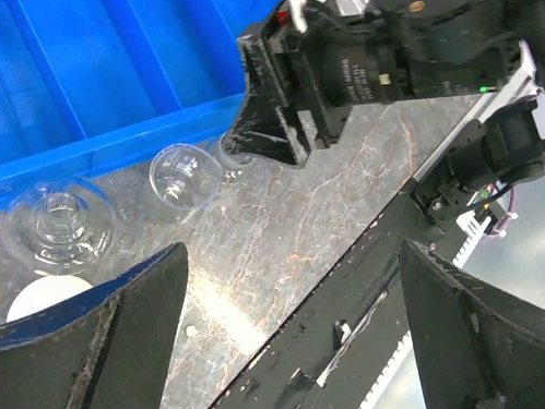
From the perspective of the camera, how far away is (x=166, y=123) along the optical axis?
0.336 m

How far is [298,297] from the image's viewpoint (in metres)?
0.440

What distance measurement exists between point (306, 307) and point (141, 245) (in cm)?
17.3

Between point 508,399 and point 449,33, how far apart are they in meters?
0.155

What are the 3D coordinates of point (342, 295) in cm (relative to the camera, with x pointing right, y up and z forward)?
(7.5, -9.7, 45.9)

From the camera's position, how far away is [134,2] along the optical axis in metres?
0.448

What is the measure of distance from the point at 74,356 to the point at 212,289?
335mm

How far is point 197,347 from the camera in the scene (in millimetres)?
388

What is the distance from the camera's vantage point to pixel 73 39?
1.350 feet

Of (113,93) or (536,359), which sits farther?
(113,93)

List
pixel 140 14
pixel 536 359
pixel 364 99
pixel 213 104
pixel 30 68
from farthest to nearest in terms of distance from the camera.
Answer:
pixel 140 14, pixel 30 68, pixel 213 104, pixel 364 99, pixel 536 359

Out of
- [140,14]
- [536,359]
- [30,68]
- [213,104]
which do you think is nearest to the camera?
[536,359]

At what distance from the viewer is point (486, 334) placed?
78 millimetres

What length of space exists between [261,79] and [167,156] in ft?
0.445

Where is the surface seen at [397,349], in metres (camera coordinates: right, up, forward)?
(0.137, -0.160, 0.466)

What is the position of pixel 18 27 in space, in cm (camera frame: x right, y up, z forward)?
(-23.0, 16.0, 39.4)

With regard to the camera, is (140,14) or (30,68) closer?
(30,68)

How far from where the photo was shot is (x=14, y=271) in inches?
13.71

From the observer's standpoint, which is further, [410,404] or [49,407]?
[410,404]

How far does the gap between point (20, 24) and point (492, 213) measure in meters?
0.597

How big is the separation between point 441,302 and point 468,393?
0.022 metres

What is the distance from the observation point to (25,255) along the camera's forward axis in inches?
12.38

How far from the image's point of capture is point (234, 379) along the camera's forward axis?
0.395m
